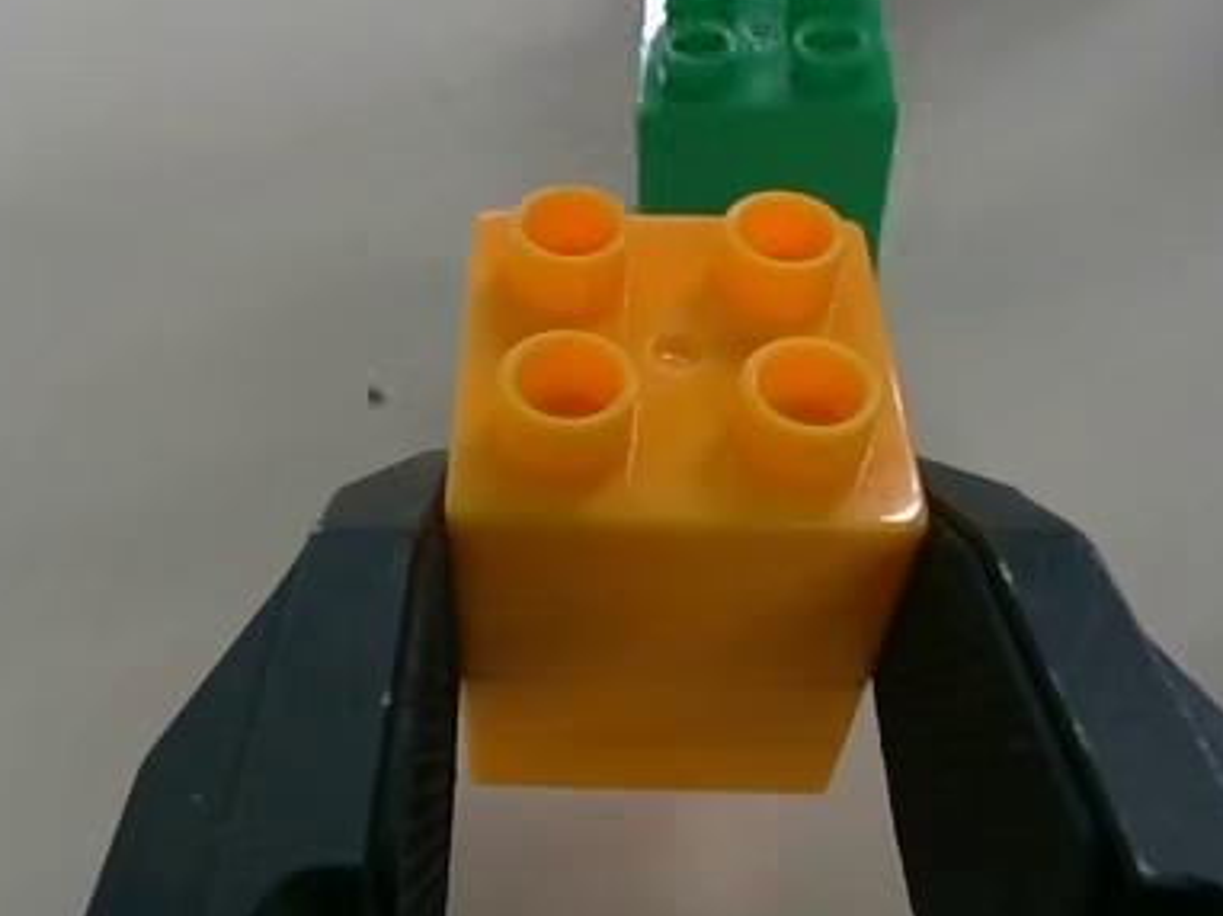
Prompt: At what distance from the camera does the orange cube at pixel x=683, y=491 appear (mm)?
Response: 86

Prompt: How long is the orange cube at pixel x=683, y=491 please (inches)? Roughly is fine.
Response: 2

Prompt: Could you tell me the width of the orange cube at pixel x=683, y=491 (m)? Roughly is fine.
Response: 0.03

